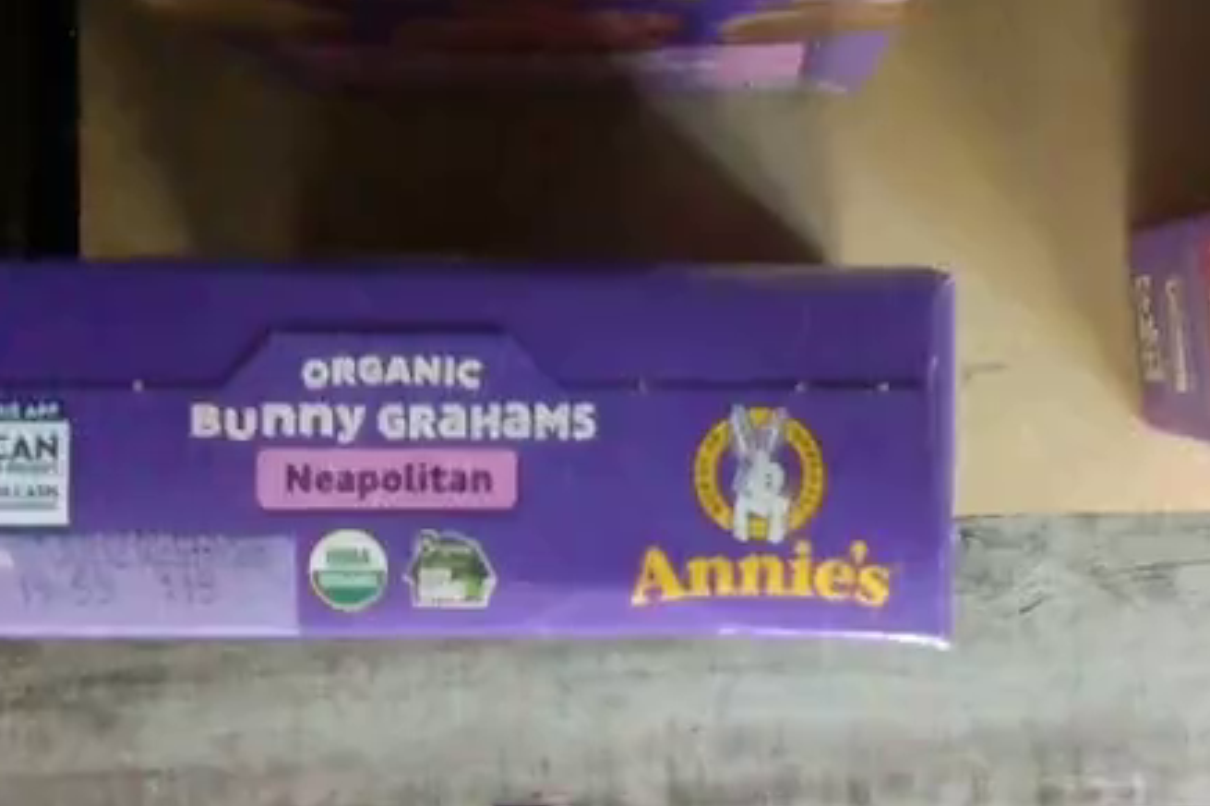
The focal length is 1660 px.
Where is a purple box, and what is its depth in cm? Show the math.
Position in the image: (142, 452)
Edge pixels: (398, 635), (400, 270)
Size in pixels = sqrt((400 - 398)^2 + (635 - 270)^2) = 365 px
True size ≈ 4.4 cm
Depth = focal length * true size / size in pixels = 1660 * 4.4 / 365 = 20.0 cm
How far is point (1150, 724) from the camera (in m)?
0.46
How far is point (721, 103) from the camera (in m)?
0.41
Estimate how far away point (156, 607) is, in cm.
20.4
